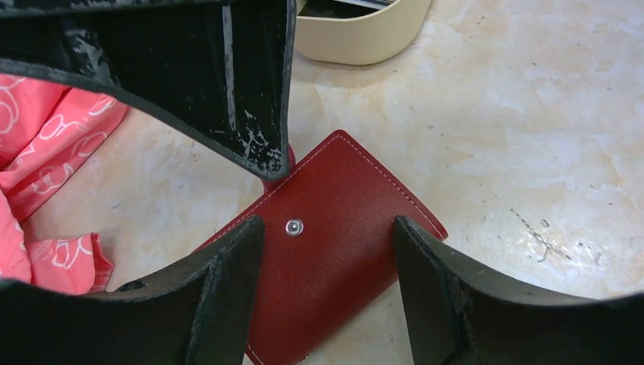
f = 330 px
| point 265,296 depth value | 15 centimeters |
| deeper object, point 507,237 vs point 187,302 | point 507,237 |
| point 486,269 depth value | 9 centimeters |
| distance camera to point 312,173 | 17 centimeters |
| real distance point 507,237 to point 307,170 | 10 centimeters |
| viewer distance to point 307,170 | 17 centimeters |
